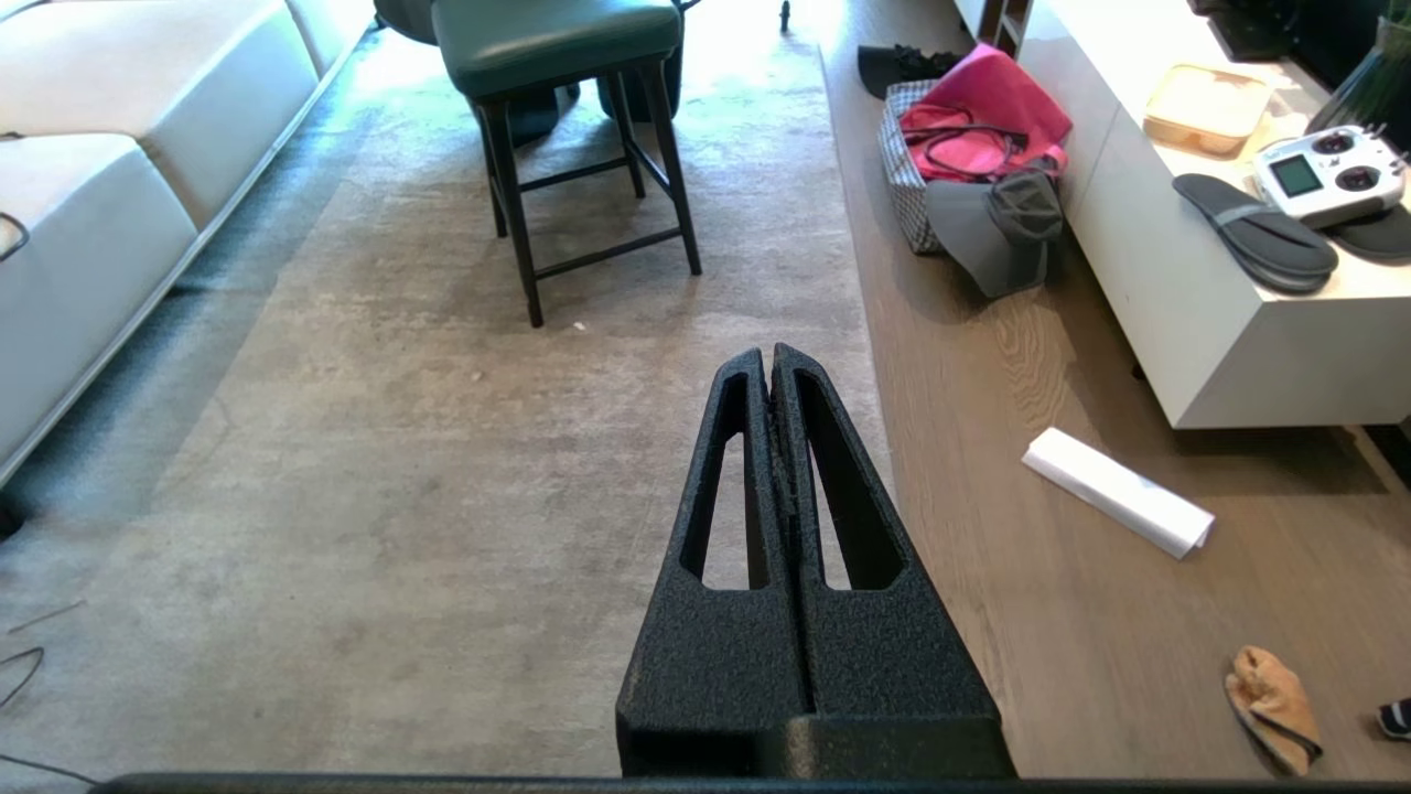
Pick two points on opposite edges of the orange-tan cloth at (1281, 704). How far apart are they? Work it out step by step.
Physical span ~ 9.4 cm
Edges: (1248, 731), (1303, 687)
Span in the image = sqrt((1303 - 1248)**2 + (731 - 687)**2) = 70 px
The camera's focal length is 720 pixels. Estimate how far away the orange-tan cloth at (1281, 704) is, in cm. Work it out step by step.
Depth = focal length * physical span / span in the image = 720 * 9.4 / 70 = 96.7 cm
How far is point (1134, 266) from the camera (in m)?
1.318
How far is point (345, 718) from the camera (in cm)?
108.4
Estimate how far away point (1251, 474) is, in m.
1.273
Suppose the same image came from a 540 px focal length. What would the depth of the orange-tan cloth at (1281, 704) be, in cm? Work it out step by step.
Depth = focal length * physical span / span in the image = 540 * 9.4 / 70 = 72.5 cm
